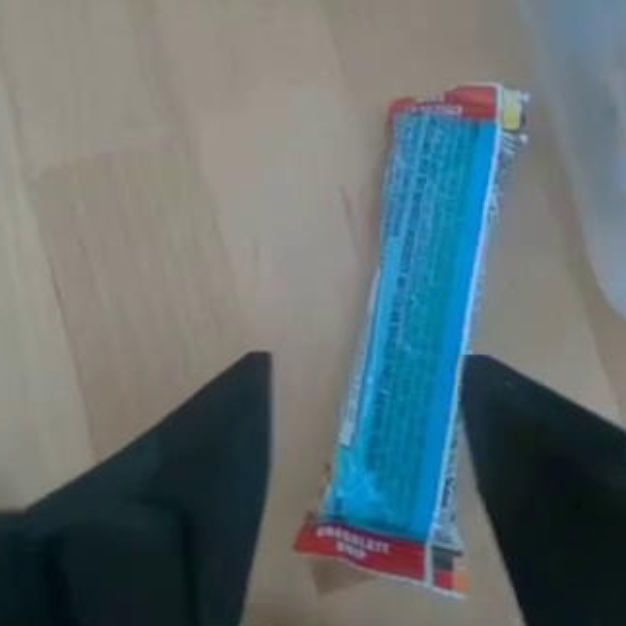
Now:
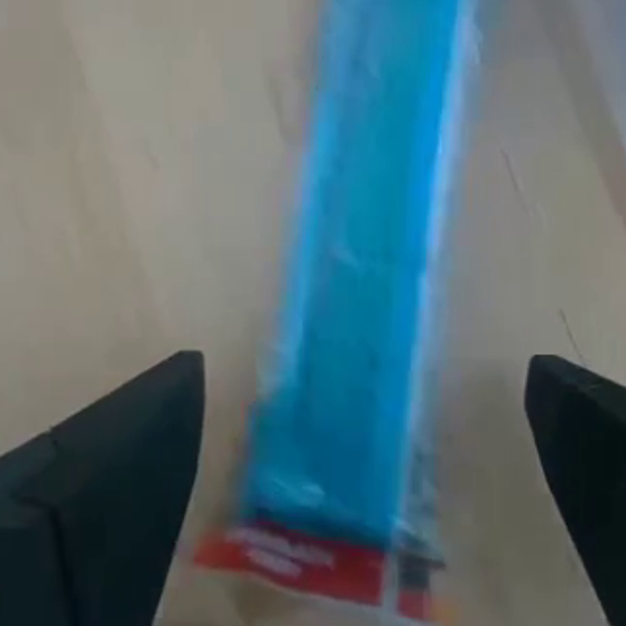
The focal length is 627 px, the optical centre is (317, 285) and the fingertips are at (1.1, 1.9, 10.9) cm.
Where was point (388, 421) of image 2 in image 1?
[430, 454]
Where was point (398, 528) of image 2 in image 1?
[434, 528]
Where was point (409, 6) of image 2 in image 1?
[454, 169]
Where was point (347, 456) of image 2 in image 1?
[400, 478]
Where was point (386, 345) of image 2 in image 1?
[432, 408]
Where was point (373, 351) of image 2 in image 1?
[422, 411]
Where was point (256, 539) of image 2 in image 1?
[339, 535]
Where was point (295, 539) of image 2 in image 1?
[363, 535]
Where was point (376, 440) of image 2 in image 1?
[421, 468]
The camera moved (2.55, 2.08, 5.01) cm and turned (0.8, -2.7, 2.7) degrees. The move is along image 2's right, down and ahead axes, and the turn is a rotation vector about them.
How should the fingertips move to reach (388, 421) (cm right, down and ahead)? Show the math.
In image 1: (430, 454)
Lens distortion: small
Without the rotation = (430, 454) rotated by (-0.8, 2.7, -2.7) degrees = (469, 459)
Parallax in x = 469 - 388 = 81 px
Pixels from centre = 469 - 317 = 152 px
Depth = (focal length * move right - pixels from centre * move ahead) / parallax = (627 * 2.55 - 152 * 5.01) / 81 = (1598.85 - 761.52) / 81 = 837.33 / 81 = 10.3 cm
Right of the camera = (x - centre x) * depth / focal length = (388 - 317) * 10.3 / 627 = 1.2 cm
Down from the camera = (y - centre y) * depth / focal length = (421 - 285) * 10.3 / 627 = 2.2 cm
From the fingertips = (right, down, depth) - fingertips = (1.2, 2.2, 10.3) - (1.1, 1.9, 10.9) = (0.1, 0.3, -0.6) cm
Between the fingers? yes
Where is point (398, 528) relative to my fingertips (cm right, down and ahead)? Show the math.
In image 1: (434, 528)
Lens distortion: small
Without the rotation = (434, 528) rotated by (-0.8, 2.7, -2.7) degrees = (477, 534)
Parallax in x = 477 - 398 = 79 px
Pixels from centre = 477 - 317 = 160 px
Depth = (focal length * move right - pixels from centre * move ahead) / parallax = (627 * 2.55 - 160 * 5.01) / 79 = (1598.85 - 801.6) / 79 = 797.25 / 79 = 10.1 cm
Right of the camera = (x - centre x) * depth / focal length = (398 - 317) * 10.1 / 627 = 1.3 cm
Down from the camera = (y - centre y) * depth / focal length = (528 - 285) * 10.1 / 627 = 3.9 cm
From the fingertips = (right, down, depth) - fingertips = (1.3, 3.9, 10.1) - (1.1, 1.9, 10.9) = (0.2, 2.0, -0.8) cm
Between the fingers? maybe
